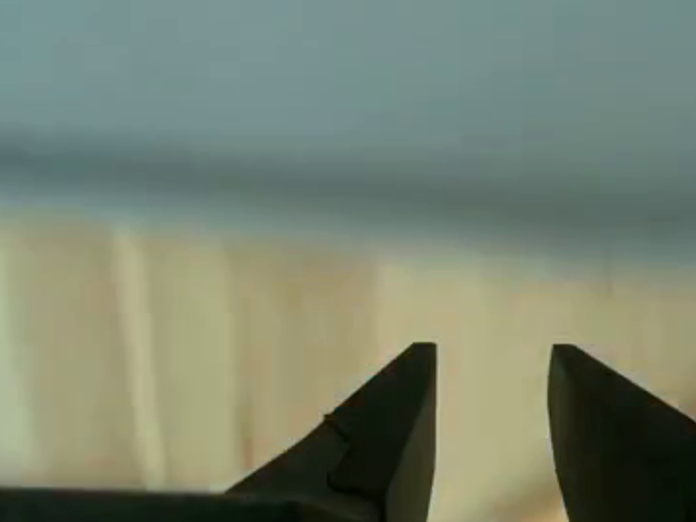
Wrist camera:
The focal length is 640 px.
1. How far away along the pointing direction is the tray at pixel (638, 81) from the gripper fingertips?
approx. 9.7 cm
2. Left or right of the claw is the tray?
right
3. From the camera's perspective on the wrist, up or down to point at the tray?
up
